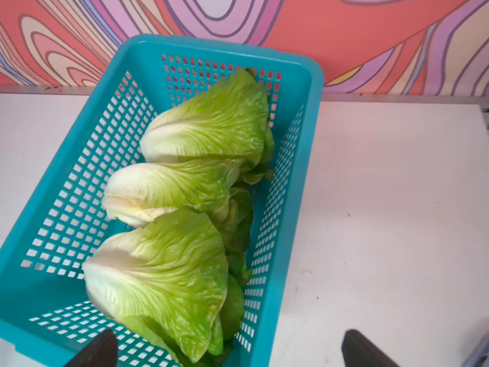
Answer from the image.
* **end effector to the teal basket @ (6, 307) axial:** 95 mm.
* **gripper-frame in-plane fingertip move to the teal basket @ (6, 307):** 209 mm left / 90 mm down.
